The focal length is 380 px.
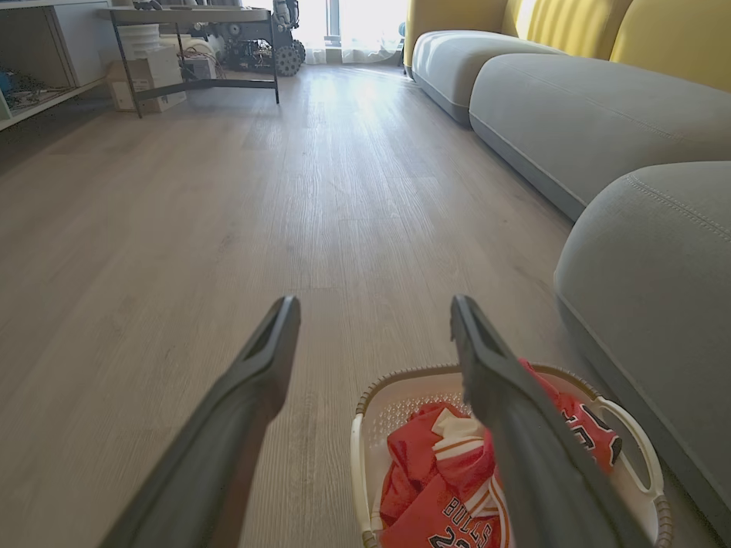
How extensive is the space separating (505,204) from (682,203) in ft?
2.476

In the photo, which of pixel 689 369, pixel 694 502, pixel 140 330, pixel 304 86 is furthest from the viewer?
pixel 304 86

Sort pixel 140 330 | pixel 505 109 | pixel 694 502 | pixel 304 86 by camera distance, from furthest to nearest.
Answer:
pixel 304 86, pixel 505 109, pixel 140 330, pixel 694 502

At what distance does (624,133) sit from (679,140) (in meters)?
0.123

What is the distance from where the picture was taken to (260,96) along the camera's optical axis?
7.890 feet

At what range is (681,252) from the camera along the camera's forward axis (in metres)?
0.441

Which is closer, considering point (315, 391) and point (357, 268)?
point (315, 391)

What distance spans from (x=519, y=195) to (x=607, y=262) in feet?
2.559

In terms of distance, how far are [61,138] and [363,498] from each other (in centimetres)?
209.5

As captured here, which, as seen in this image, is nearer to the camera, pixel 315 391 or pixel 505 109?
pixel 315 391

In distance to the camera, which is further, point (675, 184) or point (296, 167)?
point (296, 167)

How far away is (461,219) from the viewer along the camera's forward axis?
112.3cm

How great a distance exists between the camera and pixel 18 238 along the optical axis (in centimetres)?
102.7

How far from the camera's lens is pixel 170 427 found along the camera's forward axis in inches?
22.99

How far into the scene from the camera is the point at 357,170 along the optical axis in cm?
141.9

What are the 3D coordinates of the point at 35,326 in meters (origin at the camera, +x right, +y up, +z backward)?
(-0.656, -0.104, -0.765)

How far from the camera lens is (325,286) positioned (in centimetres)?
86.1

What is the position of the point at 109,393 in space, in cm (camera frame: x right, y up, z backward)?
(-42.1, -19.7, -63.8)

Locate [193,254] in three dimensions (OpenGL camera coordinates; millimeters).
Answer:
(-432, 50, -967)

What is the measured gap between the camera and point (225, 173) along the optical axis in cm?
139.3

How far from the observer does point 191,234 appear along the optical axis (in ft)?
3.438

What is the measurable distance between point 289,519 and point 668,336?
0.531 meters

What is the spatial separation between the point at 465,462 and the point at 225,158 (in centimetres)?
144.1
